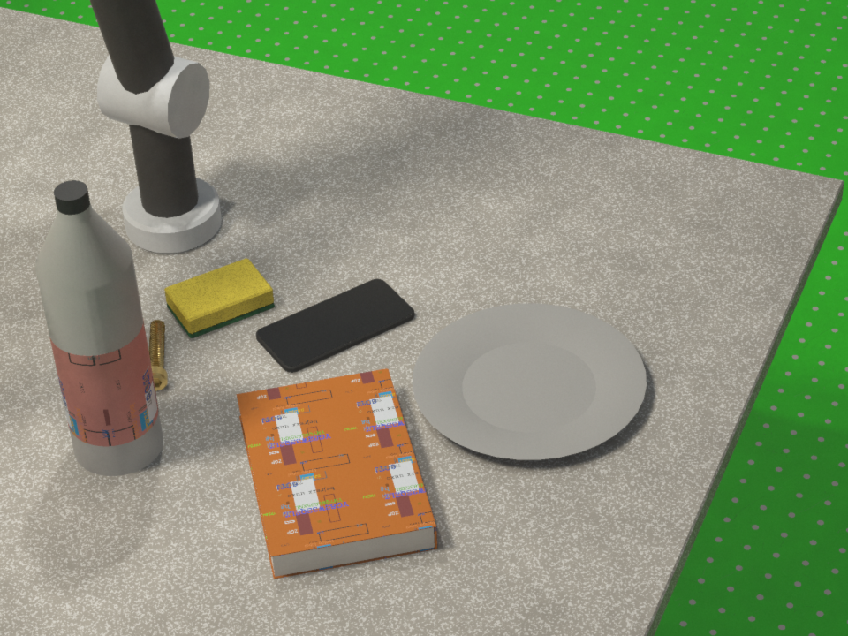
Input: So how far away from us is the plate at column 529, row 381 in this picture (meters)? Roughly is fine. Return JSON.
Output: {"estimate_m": 2.0}
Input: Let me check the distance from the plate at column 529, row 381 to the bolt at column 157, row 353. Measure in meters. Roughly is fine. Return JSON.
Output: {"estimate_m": 0.4}
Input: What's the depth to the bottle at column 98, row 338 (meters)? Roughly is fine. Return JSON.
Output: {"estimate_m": 1.8}
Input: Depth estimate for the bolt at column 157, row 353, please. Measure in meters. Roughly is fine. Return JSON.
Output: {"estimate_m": 2.0}
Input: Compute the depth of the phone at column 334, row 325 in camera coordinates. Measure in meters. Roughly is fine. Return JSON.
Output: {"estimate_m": 2.1}
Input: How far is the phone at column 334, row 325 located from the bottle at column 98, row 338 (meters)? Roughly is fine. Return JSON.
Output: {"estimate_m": 0.3}
